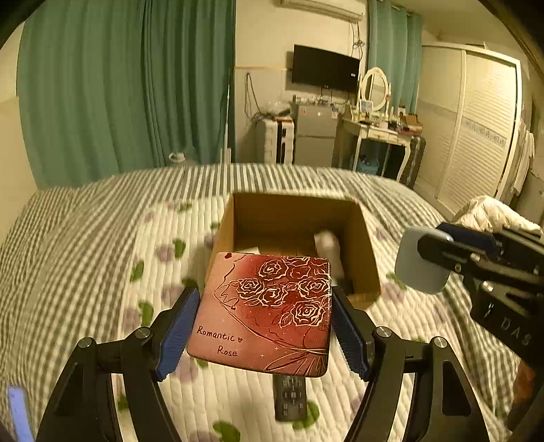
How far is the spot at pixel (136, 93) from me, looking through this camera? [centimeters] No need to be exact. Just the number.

145

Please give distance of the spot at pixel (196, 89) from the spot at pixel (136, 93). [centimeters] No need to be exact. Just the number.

60

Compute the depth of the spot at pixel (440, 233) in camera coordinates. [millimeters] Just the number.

116

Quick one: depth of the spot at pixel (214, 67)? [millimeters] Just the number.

1682

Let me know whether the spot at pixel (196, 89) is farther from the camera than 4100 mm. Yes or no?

No

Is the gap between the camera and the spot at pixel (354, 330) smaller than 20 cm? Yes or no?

Yes

